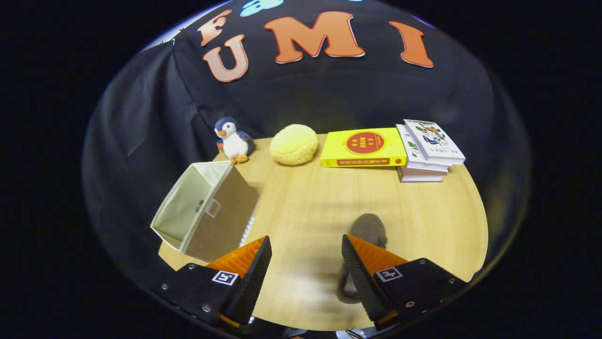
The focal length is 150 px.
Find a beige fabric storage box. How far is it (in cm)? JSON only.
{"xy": [203, 233], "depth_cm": 24.9}
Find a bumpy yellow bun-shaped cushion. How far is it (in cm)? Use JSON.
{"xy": [293, 146], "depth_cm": 47.4}
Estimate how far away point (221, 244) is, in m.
0.292
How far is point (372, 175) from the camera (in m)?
0.437
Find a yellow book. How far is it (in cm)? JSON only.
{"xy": [358, 147], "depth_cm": 46.6}
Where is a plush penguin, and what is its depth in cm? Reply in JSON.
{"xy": [239, 145], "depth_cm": 58.8}
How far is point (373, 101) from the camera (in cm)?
52.9
